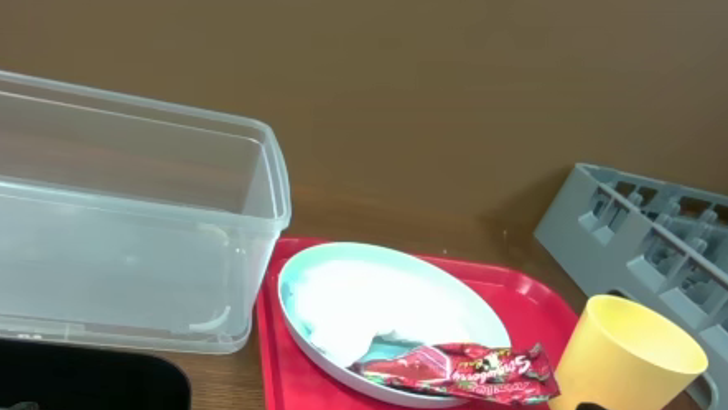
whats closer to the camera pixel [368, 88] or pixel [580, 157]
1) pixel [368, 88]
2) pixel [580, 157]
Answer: 1) pixel [368, 88]
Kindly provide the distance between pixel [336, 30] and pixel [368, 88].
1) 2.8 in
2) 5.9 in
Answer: 1) 2.8 in
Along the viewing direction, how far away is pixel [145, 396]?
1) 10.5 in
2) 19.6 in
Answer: 1) 10.5 in
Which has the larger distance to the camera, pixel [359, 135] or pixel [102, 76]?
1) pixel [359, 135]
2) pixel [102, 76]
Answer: 1) pixel [359, 135]
